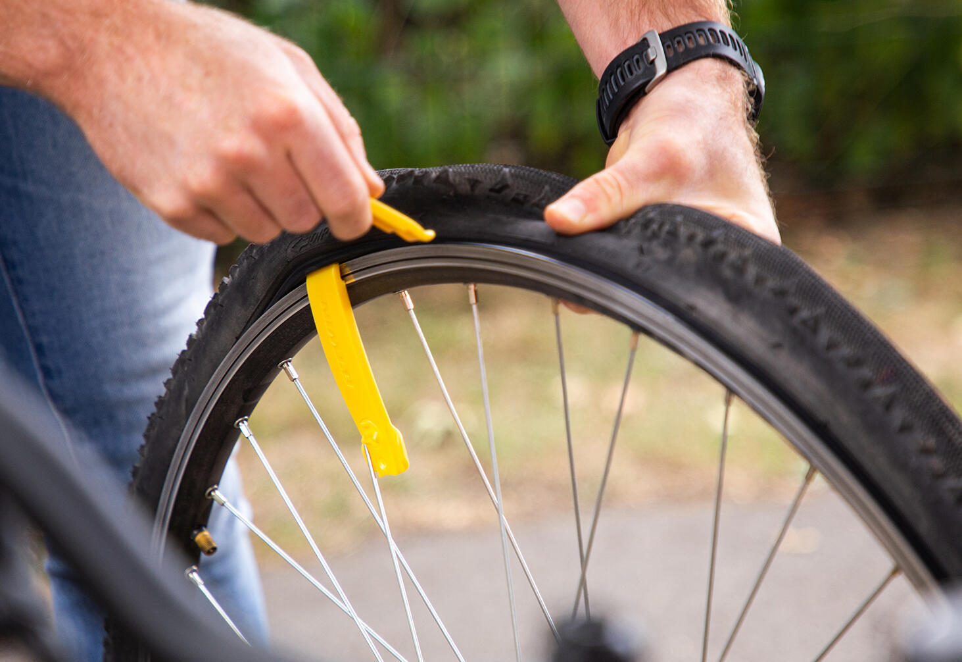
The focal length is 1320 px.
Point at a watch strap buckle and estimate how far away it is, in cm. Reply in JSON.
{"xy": [654, 58], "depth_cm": 55.8}
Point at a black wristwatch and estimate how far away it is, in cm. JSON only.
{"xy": [665, 62], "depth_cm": 55.6}
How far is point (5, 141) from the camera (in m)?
0.664
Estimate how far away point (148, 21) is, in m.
0.474
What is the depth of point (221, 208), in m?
0.469
